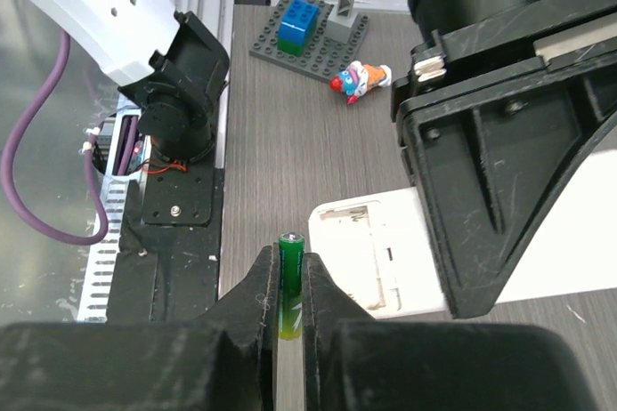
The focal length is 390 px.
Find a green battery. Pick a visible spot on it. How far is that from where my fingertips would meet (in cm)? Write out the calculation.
Where the fingertips would meet: pixel (291, 258), depth ~ 14.9 cm
Green battery: pixel (290, 239), depth ~ 13.6 cm
Forward = object depth - fingertip depth = 13.6 - 14.9 = -1.3 cm
Right of the fingertips ~ 0.0 cm
Down from the fingertips ~ -0.8 cm
Distance = sqrt(forward**2 + right**2 + down**2) = sqrt((-1.3)**2 + 0.0**2 + (-0.8)**2) = 1.5 cm
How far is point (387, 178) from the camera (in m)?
0.45
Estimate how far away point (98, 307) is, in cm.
36.3
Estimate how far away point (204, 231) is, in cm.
40.1
